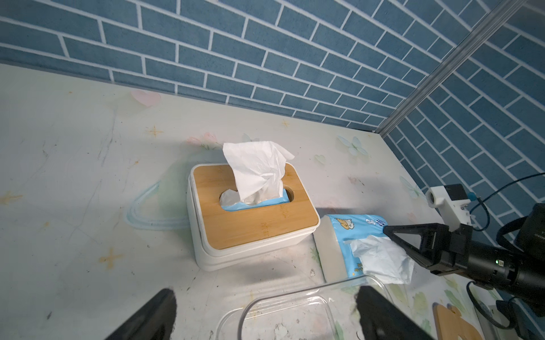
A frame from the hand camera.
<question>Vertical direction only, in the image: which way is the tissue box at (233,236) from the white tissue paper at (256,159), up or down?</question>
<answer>down</answer>
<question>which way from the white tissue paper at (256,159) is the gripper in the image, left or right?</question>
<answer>right</answer>
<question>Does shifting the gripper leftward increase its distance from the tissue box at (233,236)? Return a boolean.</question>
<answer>False</answer>
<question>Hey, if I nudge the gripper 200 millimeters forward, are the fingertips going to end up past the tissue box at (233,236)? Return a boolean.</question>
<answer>True</answer>
